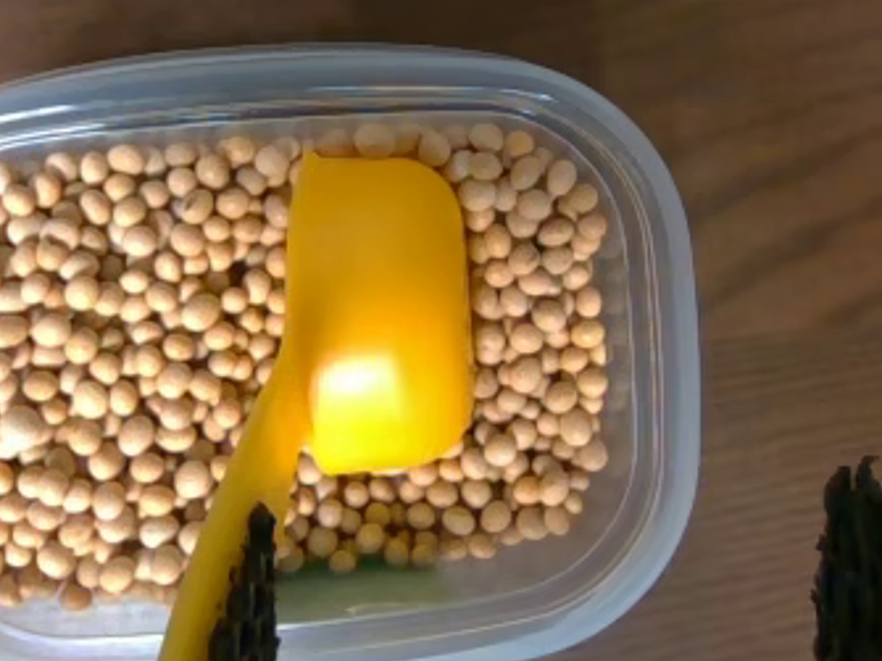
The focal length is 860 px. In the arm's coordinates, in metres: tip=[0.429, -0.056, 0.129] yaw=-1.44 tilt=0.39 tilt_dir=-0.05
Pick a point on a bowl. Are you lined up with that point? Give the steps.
Bowl: at (385, 628)
Where the gripper would land: (344, 458)
Error right in the image ~ 0.009 m
Error up in the image ~ -0.036 m
Image right, in the arm's axes = (cos(yaw), sin(yaw)) = (cos(-1.44), sin(-1.44)) = (0.130, -0.991)
Image up, in the arm's axes = (-sin(yaw), cos(yaw)) = (0.991, 0.130)
Move = error right * image right + error up * image up = 0.009 * (0.130, -0.991) + (-0.036) * (0.991, 0.130) = (-0.035, -0.014) m
New position = tip + move = (0.429, -0.056) + (-0.035, -0.014) = (0.394, -0.070) m
Length of the move = sqrt((-0.035)**2 + (-0.014)**2) = 0.038 m
Lined up (within 0.02 m)? 0.038 >= 0.02, so no
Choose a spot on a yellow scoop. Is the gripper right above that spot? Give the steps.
Yellow scoop: at (367, 388)
Where the gripper would land: (344, 458)
Error right in the image ~ 0.004 m
Error up in the image ~ 0.014 m
Image right, in the arm's axes = (cos(yaw), sin(yaw)) = (cos(-1.44), sin(-1.44)) = (0.130, -0.991)
Image up, in the arm's axes = (-sin(yaw), cos(yaw)) = (0.991, 0.130)
Move = error right * image right + error up * image up = 0.004 * (0.130, -0.991) + 0.014 * (0.991, 0.130) = (0.014, -0.002) m
New position = tip + move = (0.429, -0.056) + (0.014, -0.002) = (0.443, -0.058) m
Length of the move = sqrt(0.014**2 + (-0.002)**2) = 0.014 m
Lined up (within 0.02 m)? 0.014 < 0.02, so yes
